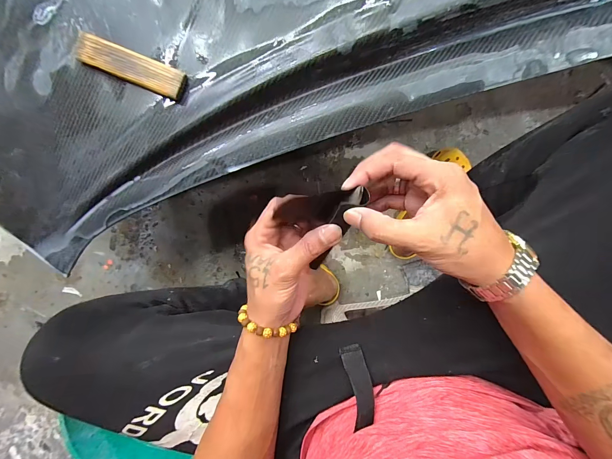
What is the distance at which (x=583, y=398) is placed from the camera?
21.8 centimetres

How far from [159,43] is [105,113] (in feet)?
0.40

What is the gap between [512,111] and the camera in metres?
0.63

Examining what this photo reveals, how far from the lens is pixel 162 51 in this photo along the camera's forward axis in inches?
14.71

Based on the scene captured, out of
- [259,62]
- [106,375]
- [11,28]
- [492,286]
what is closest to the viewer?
[492,286]

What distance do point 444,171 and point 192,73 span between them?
13.36 inches

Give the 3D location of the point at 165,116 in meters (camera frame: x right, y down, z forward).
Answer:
(-0.189, -0.152, 0.383)

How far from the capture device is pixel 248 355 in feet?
0.95

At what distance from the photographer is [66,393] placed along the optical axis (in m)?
0.31

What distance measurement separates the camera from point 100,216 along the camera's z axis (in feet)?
1.37

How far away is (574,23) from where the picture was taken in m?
0.34

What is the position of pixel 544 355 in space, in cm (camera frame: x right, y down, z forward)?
(19.0, 10.0, 22.6)

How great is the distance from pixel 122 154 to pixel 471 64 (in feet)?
1.55

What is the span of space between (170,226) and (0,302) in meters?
0.54

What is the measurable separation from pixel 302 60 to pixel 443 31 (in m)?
0.18

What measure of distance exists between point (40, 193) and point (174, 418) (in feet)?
1.26

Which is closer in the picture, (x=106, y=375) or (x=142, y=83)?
(x=106, y=375)

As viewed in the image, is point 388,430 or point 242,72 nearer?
point 388,430

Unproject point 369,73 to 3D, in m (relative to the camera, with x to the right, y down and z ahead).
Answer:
(0.084, -0.207, 0.375)

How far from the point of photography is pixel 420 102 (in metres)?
0.36

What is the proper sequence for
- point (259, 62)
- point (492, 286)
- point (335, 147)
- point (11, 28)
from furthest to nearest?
point (335, 147) → point (11, 28) → point (259, 62) → point (492, 286)

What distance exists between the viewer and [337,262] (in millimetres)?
692
